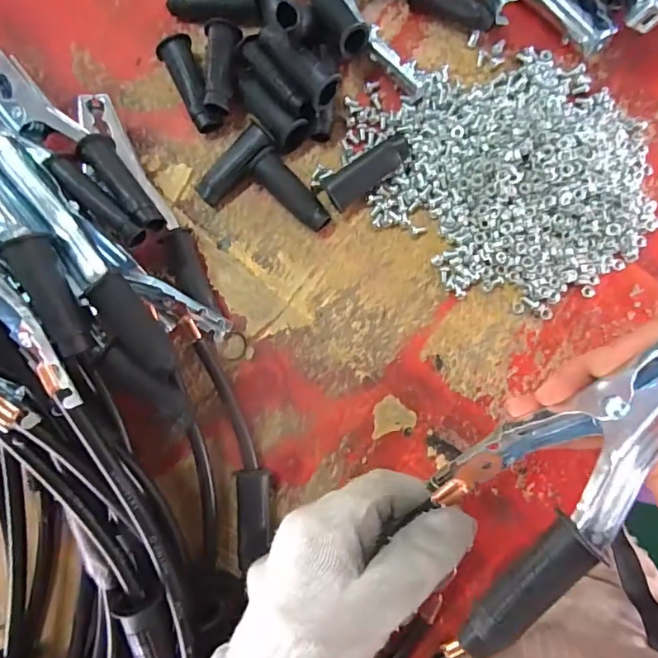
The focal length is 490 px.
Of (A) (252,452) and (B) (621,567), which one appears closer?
(A) (252,452)

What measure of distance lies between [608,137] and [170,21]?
0.312 metres

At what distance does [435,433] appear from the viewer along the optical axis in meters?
0.322

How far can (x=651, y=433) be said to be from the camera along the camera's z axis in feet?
0.579

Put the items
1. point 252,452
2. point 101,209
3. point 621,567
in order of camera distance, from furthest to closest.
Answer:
point 621,567
point 252,452
point 101,209

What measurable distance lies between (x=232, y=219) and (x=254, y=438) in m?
0.150

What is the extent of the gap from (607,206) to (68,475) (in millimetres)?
358

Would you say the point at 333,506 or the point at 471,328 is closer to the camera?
the point at 333,506

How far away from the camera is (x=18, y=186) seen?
246 mm

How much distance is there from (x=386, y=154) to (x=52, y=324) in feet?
0.720

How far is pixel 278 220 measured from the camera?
336 mm

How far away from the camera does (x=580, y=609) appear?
0.337m

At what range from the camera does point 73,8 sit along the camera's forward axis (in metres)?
0.350

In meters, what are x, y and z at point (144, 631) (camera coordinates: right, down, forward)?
(-0.095, 0.155, 0.247)

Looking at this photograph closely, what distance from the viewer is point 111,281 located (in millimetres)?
247

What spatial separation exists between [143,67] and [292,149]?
0.125 metres

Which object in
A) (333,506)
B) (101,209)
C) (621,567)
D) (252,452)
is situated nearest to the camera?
(333,506)

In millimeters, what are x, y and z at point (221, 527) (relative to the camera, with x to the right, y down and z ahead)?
(-70, 129, 314)

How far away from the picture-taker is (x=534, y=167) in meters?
0.318

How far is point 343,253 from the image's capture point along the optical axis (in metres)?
0.334

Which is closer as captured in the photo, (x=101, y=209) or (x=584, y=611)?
(x=101, y=209)

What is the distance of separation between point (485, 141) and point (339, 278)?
0.130 m

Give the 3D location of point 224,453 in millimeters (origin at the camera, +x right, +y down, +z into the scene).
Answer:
(-69, 83, 323)
